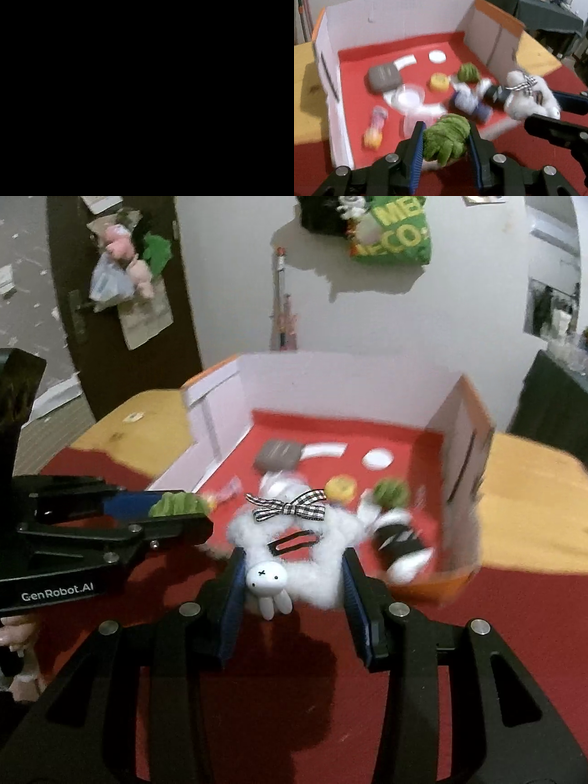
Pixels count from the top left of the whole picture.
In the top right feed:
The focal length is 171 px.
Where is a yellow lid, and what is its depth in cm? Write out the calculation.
Pixel: (439, 80)
Opposite edges: (429, 80), (449, 83)
Size in pixels = sqrt((449 - 429)**2 + (83 - 80)**2) = 20 px
Physical size ~ 3.2 cm
Distance from the camera = focal length * physical size / size in pixels = 171 * 3.2 / 20 = 27.4 cm
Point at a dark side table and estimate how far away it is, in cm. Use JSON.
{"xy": [528, 1], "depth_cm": 82.6}
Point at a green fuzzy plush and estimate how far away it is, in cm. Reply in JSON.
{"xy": [445, 139], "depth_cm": 10.0}
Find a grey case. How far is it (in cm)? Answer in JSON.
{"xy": [384, 78], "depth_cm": 23.4}
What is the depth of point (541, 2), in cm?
100.7
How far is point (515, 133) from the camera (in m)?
0.231
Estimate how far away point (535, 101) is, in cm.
13.3
